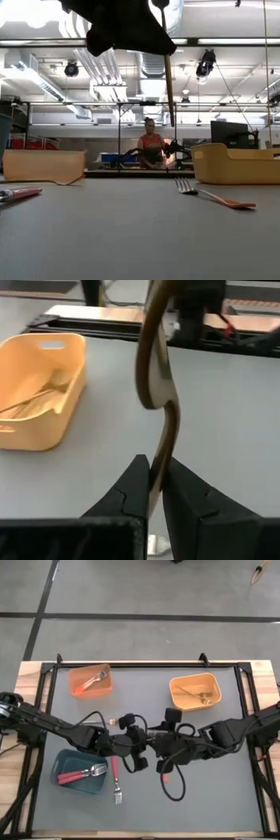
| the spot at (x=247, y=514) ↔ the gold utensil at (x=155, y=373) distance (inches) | 2 |
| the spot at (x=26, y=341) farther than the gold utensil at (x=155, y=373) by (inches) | 14 |
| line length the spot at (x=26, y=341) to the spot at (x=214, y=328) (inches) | 14 |
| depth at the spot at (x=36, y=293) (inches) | 131 |
